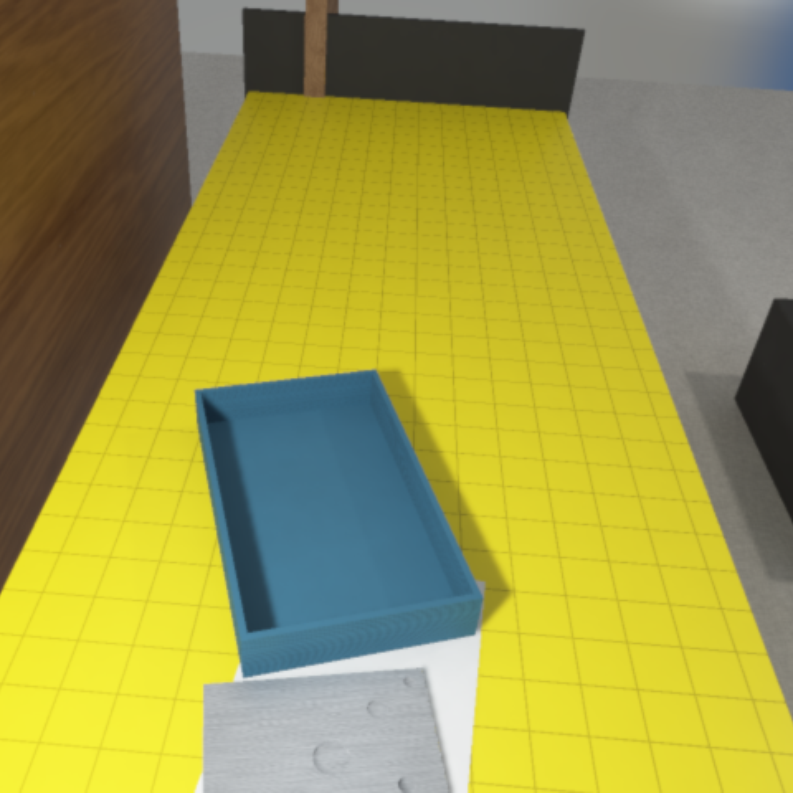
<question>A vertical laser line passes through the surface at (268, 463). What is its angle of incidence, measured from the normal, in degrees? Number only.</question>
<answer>0</answer>
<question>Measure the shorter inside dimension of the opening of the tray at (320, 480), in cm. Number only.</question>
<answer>22.0</answer>
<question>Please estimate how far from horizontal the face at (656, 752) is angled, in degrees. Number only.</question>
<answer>0</answer>
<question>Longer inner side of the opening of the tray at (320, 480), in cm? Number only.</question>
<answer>36.9</answer>
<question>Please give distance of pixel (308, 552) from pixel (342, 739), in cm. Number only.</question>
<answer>22.2</answer>
